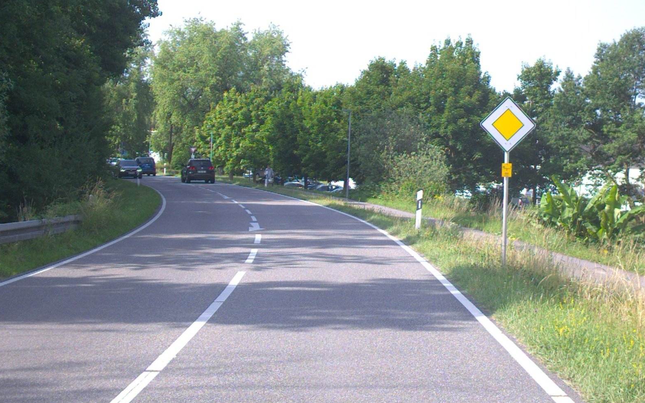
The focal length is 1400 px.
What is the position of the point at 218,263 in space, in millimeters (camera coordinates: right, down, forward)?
(-1811, 1073, 24560)

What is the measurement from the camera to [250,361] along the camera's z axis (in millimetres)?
11976

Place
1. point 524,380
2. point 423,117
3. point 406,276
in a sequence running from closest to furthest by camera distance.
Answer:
point 524,380, point 406,276, point 423,117

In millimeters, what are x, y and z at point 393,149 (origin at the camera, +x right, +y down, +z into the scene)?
(3790, -2807, 75616)

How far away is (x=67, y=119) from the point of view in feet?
153

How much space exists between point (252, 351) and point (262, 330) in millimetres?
1686

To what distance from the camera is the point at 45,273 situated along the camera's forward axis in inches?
870

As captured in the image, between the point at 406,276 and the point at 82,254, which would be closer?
the point at 406,276

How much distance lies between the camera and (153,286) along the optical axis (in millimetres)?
19346

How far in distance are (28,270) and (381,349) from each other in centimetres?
1009

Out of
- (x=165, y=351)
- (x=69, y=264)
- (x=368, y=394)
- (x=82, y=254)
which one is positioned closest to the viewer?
(x=368, y=394)

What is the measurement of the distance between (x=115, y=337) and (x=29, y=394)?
360 cm

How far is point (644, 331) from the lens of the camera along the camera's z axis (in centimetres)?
1324

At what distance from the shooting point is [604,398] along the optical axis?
31.5 feet

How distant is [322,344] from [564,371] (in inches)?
110

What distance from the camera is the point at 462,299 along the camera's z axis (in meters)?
18.1

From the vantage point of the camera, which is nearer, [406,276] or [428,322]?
[428,322]

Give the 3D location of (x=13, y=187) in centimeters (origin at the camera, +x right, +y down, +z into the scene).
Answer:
(-890, -39, 4064)

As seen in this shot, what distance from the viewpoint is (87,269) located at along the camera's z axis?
2294 centimetres

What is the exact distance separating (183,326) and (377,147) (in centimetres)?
6141

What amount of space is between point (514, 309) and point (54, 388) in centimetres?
638

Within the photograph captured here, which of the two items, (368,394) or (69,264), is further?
(69,264)

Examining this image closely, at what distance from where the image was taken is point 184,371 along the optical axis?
443 inches
